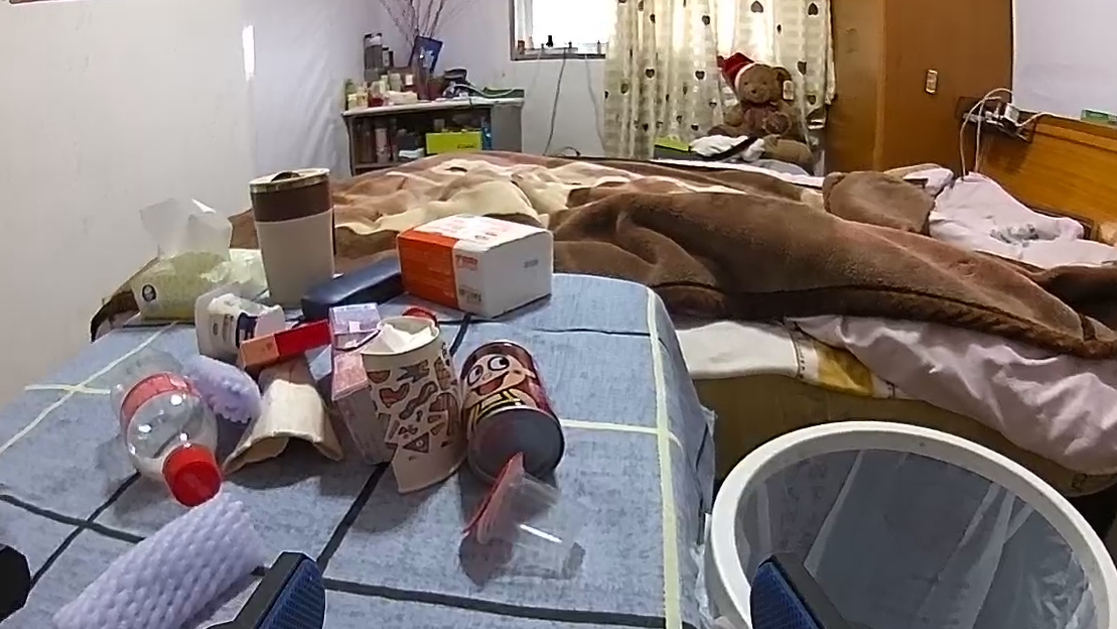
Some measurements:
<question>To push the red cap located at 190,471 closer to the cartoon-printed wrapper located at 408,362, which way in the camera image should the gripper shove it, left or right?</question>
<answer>right</answer>
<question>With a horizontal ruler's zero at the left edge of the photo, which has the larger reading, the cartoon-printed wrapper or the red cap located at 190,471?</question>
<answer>the cartoon-printed wrapper</answer>
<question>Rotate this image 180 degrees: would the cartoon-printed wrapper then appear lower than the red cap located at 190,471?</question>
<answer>yes</answer>
